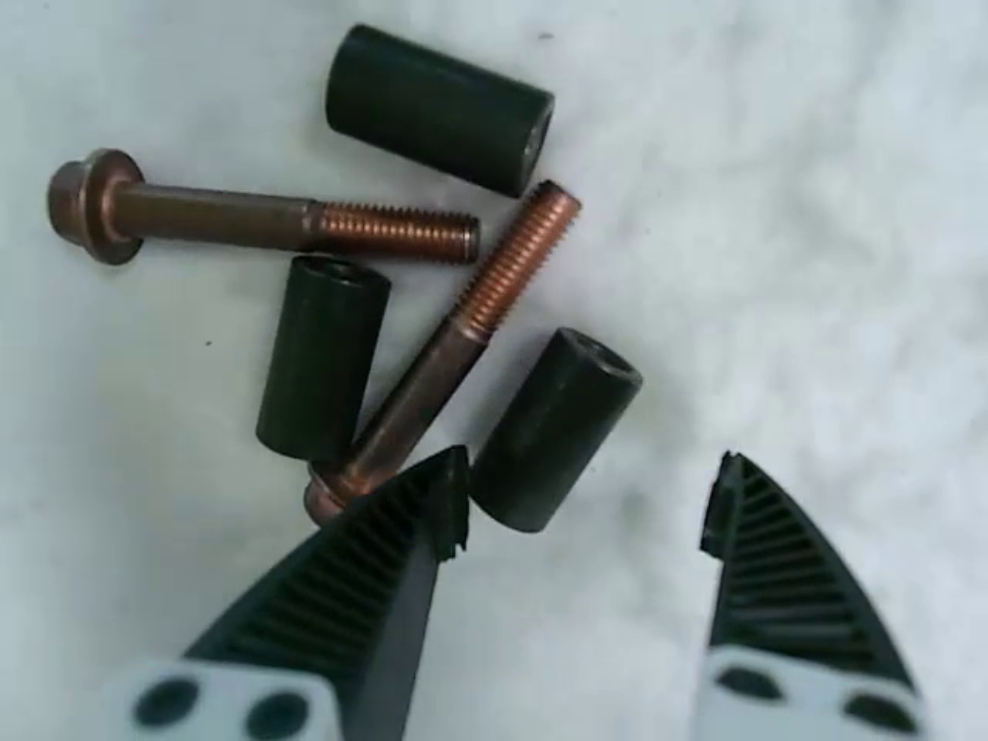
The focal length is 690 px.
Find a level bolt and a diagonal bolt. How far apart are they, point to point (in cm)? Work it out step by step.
Level bolt: at (261, 218), depth ≈ 12.5 cm
Diagonal bolt: at (446, 346), depth ≈ 12.9 cm
Gap across the image ≈ 4.0 cm
Depth gap = 12.9 - 12.5 = 0.4 cm
Total distance = √(gap across the image² + depth gap²) = √(4.0² + 0.4²) = 4.0 cm
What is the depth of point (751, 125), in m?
0.120
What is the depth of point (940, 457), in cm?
13.3
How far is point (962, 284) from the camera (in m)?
0.123
